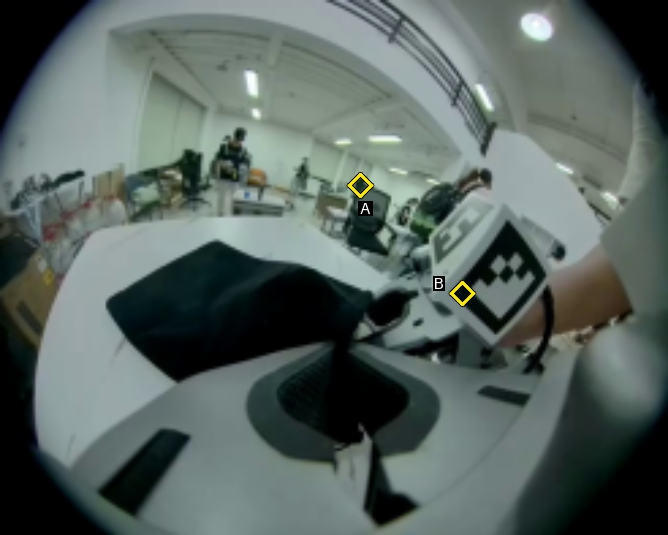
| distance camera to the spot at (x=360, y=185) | 1.700 metres. |
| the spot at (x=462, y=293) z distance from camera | 0.077 metres. |
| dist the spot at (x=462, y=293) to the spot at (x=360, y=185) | 1.877 metres. |
